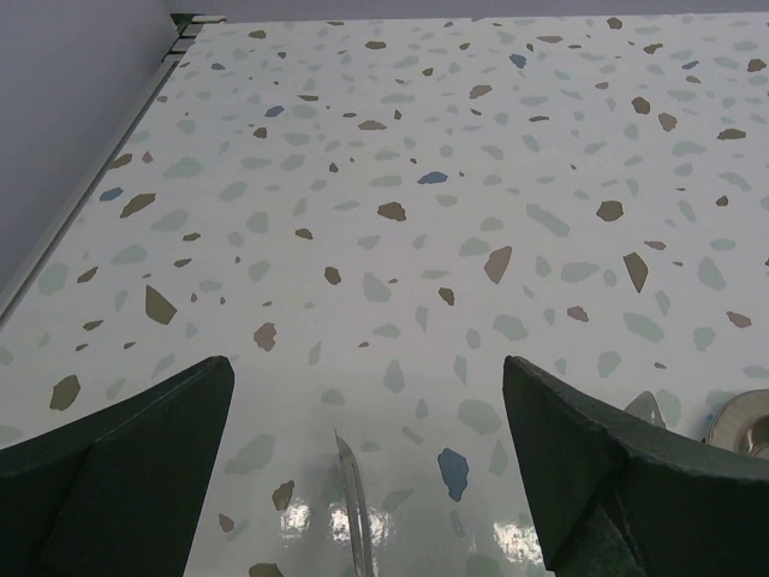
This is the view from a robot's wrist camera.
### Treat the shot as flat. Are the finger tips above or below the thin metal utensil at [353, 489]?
above

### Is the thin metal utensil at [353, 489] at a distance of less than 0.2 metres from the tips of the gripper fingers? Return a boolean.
true

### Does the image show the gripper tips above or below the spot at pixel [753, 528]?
above

